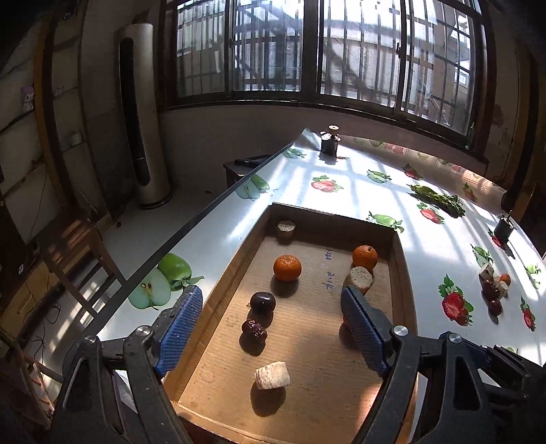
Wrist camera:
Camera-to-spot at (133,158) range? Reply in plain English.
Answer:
The photo places the spot at (133,158) at a depth of 143.6 centimetres.
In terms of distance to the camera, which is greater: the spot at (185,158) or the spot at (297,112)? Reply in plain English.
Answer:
Comparing how far the spot at (185,158) and the spot at (297,112) are from the camera, the farther is the spot at (185,158).
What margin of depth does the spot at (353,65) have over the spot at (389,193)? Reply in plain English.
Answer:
Compared with the spot at (389,193), the spot at (353,65) is farther from the lens by 55.0 centimetres.
